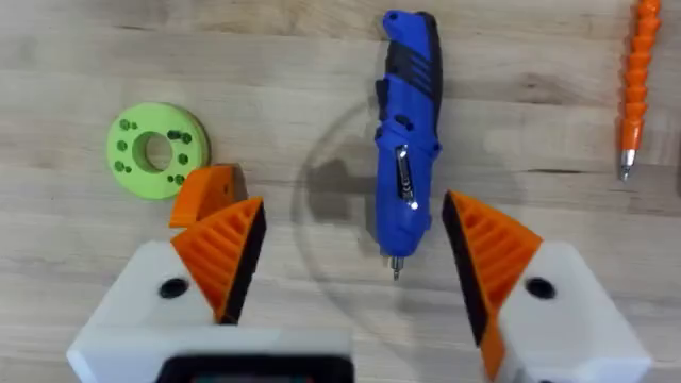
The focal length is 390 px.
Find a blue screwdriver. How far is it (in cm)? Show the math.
Location: (410, 85)
Edge pixels: (376, 144), (439, 145)
Span in pixels = sqrt((439 - 376)**2 + (145 - 144)**2) = 63 px
Actual span ~ 5.3 cm
Distance = focal length * actual span / span in pixels = 390 * 5.3 / 63 = 32.8 cm
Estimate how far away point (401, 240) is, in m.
0.323
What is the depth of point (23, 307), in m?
0.401
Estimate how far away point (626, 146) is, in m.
0.334
